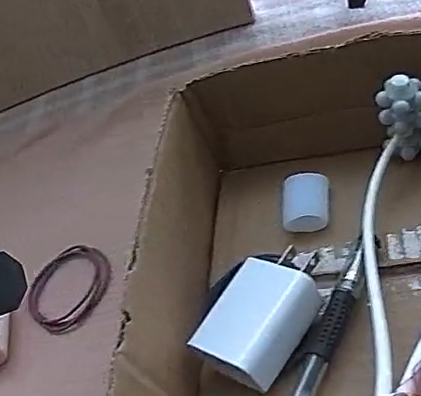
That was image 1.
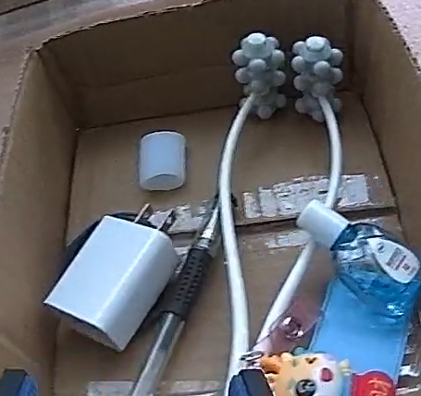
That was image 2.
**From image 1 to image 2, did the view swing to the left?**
No.

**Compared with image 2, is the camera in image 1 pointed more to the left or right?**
Left.

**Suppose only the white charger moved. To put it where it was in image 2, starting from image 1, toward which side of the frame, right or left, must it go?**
Left.

